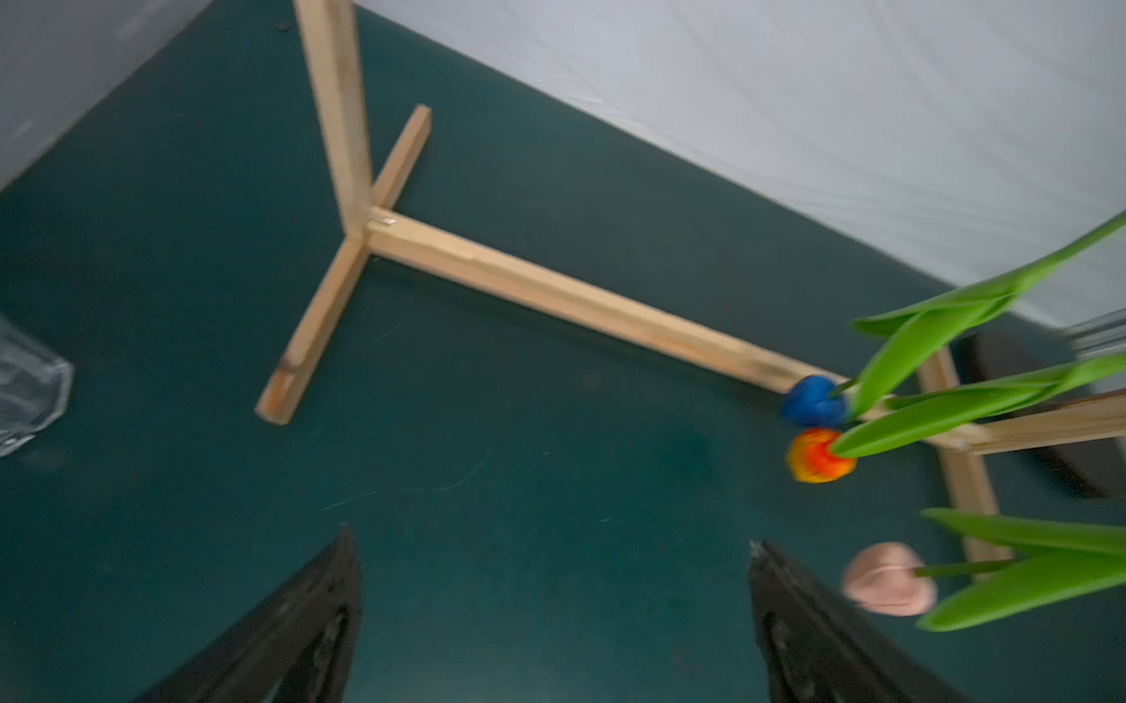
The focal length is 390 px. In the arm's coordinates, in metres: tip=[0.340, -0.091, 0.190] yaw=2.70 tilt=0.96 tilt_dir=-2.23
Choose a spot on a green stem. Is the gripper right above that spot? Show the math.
Green stem: pixel (921, 572)
Spot straight below the gripper: (474, 555)
Gap right in the picture: about 0.241 m
Gap up in the picture: about -0.010 m
Picture right, in the arm's axes = (cos(yaw), sin(yaw)) = (cos(2.70), sin(2.70)) = (-0.904, 0.427)
Picture up, in the arm's axes = (-sin(yaw), cos(yaw)) = (-0.427, -0.904)
Move = gap right * picture right + gap up * picture up = 0.241 * (-0.904, 0.427) + (-0.010) * (-0.427, -0.904) = (-0.214, 0.112) m
Goal = tip + move = (0.340, -0.091) + (-0.214, 0.112) = (0.126, 0.021) m
Length of the move = sqrt((-0.214)^2 + 0.112^2) = 0.242 m
Lined up (within 0.02 m)? 0.242 >= 0.02, so no
